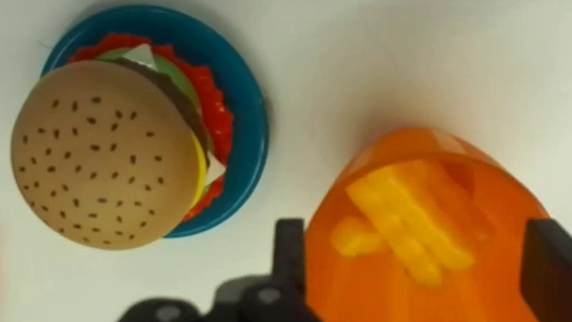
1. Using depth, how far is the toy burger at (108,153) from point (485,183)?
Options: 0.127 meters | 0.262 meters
0.127 meters
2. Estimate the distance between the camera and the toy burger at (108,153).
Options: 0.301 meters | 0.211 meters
0.211 meters
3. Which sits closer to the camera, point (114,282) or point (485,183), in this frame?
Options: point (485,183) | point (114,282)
point (485,183)
